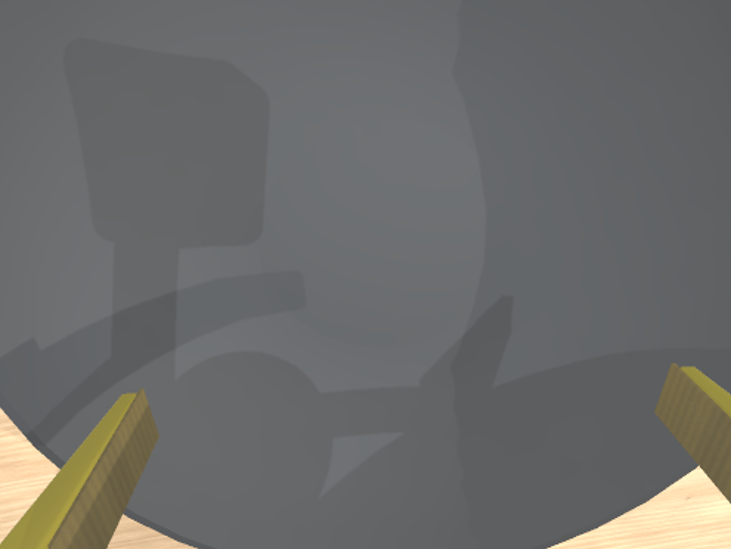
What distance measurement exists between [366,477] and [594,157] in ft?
0.429

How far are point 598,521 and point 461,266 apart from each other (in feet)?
0.287

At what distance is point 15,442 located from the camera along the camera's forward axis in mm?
179

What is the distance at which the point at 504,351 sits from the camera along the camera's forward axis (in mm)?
158

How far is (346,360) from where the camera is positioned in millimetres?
160

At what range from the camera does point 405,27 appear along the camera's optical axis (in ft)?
0.338

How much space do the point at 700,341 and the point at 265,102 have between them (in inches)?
5.49

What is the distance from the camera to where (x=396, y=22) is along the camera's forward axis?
0.102 metres

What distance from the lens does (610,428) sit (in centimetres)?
14.4

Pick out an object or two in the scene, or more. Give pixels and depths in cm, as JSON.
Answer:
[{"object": "bowl", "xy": [383, 199], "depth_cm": 13.1}]

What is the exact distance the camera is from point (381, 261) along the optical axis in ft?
0.465

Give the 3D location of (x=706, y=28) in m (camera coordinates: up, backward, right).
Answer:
(0.051, -0.087, 0.070)

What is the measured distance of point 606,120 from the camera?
4.44 inches

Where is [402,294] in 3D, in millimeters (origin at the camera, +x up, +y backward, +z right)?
(-6, -148, 13)
